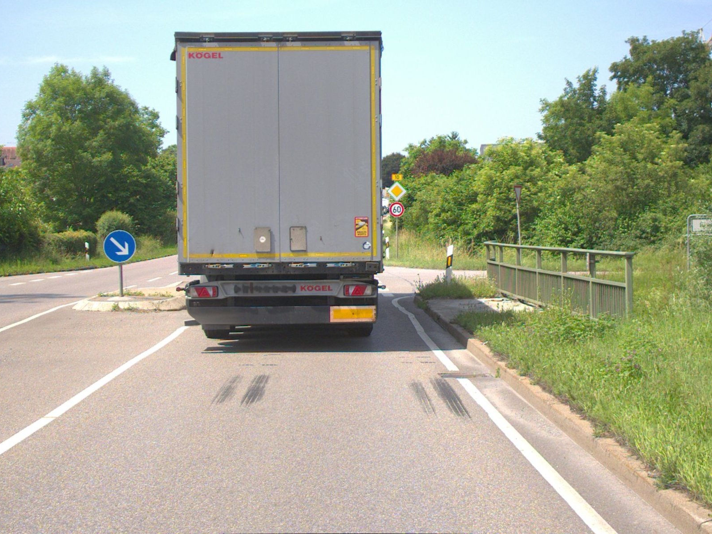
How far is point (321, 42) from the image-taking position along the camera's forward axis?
60.1ft

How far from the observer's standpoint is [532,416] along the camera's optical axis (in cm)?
1278

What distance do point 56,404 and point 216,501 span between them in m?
5.06

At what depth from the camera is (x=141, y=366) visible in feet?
55.5

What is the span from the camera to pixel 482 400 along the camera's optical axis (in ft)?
45.6

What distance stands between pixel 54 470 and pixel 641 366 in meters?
5.39

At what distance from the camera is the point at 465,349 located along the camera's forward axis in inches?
754

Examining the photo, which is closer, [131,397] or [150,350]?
[131,397]

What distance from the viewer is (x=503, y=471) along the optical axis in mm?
9909

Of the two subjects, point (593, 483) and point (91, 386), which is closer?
point (593, 483)

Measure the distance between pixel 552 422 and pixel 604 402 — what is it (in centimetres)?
86

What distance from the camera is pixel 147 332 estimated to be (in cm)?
2233

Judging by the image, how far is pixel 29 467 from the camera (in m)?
9.80

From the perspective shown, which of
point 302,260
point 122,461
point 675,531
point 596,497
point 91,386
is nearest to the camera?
point 675,531

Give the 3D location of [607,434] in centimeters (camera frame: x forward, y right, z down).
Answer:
(1048, 173, 114)

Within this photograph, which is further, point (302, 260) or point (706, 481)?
point (302, 260)

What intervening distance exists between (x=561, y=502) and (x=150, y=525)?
242 centimetres

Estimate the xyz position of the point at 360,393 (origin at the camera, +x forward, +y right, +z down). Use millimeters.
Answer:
(14388, 46, 1184)

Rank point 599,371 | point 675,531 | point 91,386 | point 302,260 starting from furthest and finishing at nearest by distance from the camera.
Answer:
1. point 302,260
2. point 91,386
3. point 599,371
4. point 675,531

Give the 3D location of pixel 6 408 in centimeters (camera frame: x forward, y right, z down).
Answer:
(1319, -303, 122)

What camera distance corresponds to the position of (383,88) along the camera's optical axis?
1804 cm

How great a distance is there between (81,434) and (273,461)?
1.94m

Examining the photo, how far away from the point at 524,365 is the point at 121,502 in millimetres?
7459
